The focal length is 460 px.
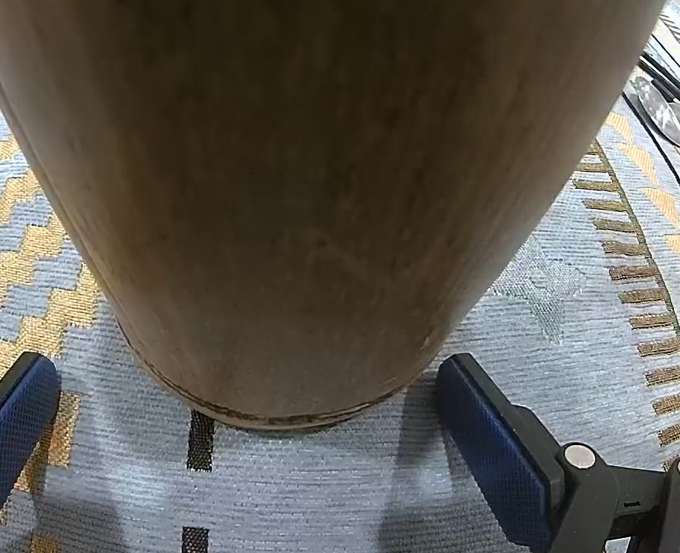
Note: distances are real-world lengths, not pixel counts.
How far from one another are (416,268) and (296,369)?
3.0 cm

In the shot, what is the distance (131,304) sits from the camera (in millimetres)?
71

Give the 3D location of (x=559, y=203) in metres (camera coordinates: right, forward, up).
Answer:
(0.088, 0.166, 0.026)

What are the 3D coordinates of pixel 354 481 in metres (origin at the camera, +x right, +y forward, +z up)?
(0.005, 0.105, -0.050)

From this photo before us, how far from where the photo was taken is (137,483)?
0.094 m

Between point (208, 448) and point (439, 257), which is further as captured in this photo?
point (208, 448)

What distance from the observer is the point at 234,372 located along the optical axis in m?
0.079

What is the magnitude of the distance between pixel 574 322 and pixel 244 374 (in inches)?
4.42

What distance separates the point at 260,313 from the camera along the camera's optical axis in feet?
0.204

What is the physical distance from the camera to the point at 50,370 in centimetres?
9.6

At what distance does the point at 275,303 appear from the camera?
6.0cm

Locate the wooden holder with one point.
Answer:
(300, 61)

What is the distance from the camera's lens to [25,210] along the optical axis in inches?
4.91

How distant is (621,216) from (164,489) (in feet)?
0.630

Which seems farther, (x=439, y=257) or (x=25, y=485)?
(x=25, y=485)

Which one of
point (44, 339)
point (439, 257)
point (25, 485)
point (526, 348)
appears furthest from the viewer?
point (526, 348)

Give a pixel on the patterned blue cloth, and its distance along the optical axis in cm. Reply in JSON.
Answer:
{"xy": [286, 509], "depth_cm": 9.9}

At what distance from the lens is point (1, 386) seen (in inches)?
3.11

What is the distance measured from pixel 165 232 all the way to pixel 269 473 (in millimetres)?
75
